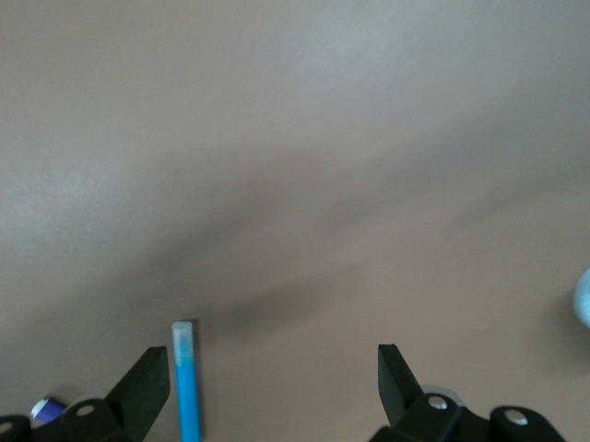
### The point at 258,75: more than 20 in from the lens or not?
no

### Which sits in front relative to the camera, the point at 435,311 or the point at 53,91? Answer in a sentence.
Comparing how far the point at 435,311 and the point at 53,91 are from the camera, the nearer is the point at 53,91.

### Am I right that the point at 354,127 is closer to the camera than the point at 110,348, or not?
yes

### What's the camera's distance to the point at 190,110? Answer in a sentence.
Measured from the camera, the point at 190,110 is 10.0 in away.

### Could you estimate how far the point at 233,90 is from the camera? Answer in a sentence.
Relative to the camera, the point at 233,90 sits at a depth of 9.8 in.

